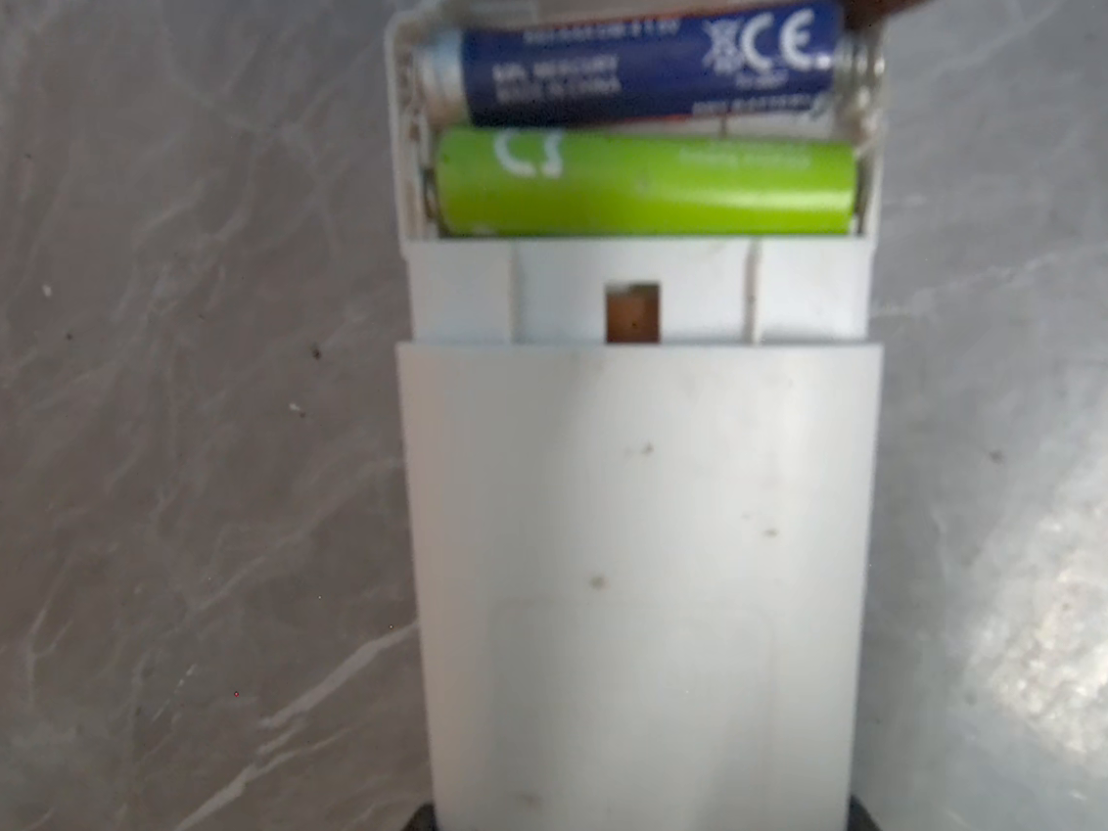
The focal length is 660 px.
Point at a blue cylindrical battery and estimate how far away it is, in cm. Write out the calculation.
Pixel: (777, 57)
Endpoints: (420, 88), (869, 49)
Apparent size = √((869 − 420)² + (88 − 49)²) = 451 px
True size ≈ 4.7 cm
Distance from the camera = focal length × true size ÷ apparent size = 660 × 4.7 ÷ 451 = 6.9 cm
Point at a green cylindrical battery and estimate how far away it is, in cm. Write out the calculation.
Pixel: (517, 179)
Endpoints: (434, 181), (855, 189)
Apparent size = √((855 − 434)² + (189 − 181)²) = 421 px
True size ≈ 4.3 cm
Distance from the camera = focal length × true size ÷ apparent size = 660 × 4.3 ÷ 421 = 6.7 cm
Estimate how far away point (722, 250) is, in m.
0.067
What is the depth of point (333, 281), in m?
0.099
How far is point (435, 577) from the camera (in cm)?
7.8
